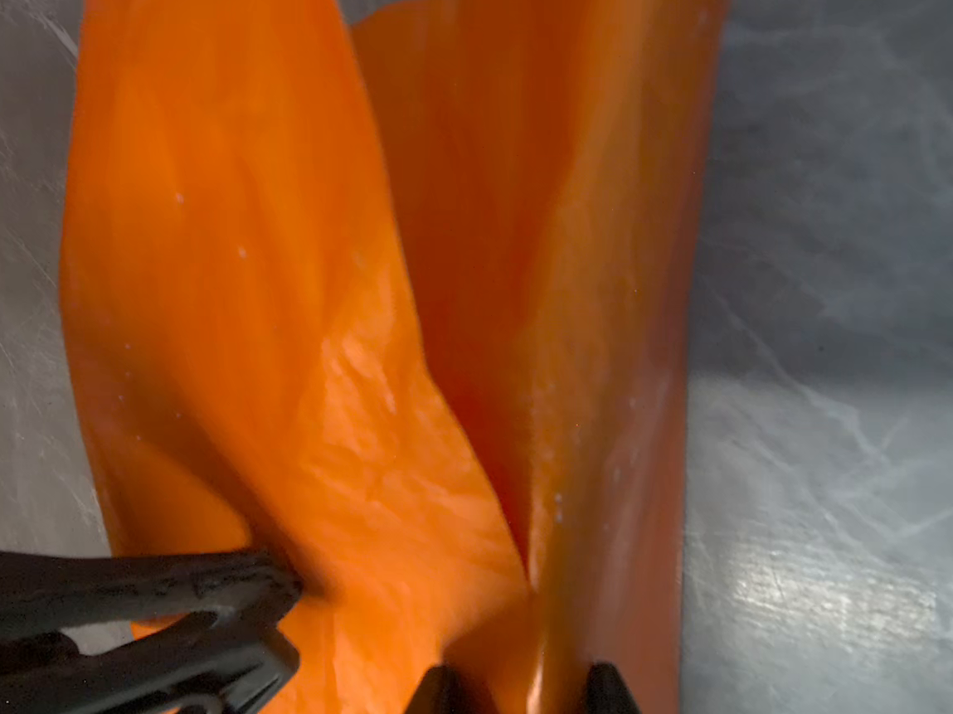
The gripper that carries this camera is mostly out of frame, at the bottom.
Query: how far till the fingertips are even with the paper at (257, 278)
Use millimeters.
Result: about 26 millimeters
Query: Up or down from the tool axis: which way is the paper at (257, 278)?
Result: up
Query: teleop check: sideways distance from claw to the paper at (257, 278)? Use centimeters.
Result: 4.4 centimeters left
